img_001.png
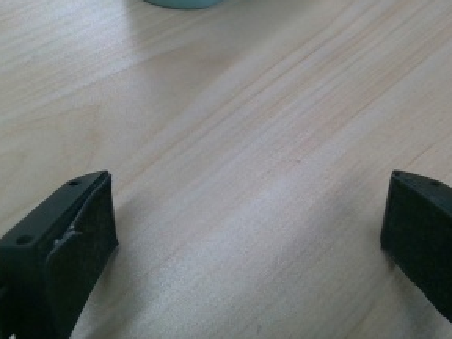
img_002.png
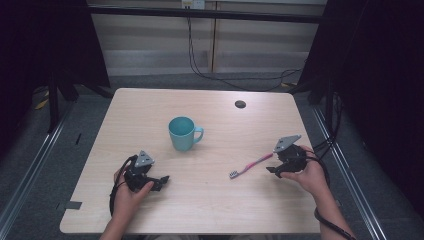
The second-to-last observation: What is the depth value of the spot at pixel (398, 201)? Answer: 0.085 m.
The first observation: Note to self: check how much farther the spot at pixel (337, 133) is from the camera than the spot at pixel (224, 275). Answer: 0.024 m.
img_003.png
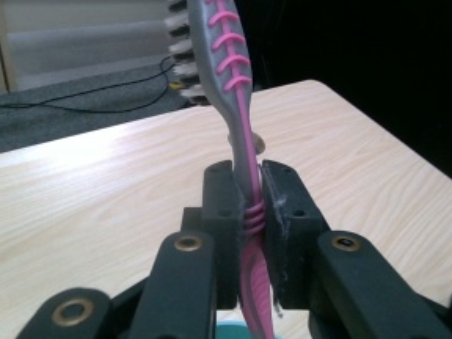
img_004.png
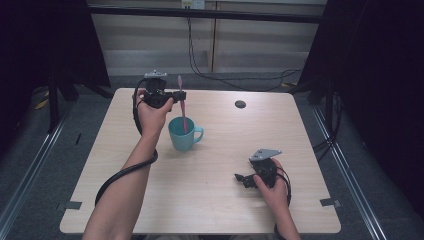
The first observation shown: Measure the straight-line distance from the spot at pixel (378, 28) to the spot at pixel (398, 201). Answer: 0.098 m.
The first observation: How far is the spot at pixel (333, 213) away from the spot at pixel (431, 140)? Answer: 0.048 m.
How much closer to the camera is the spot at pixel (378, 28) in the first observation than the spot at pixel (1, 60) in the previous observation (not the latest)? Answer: 1.073 m.
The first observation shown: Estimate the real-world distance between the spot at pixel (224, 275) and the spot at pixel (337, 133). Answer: 0.064 m.
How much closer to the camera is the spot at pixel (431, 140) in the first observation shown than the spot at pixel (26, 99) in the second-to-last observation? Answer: 1.195 m.
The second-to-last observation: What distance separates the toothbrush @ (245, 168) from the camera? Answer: 0.091 m.
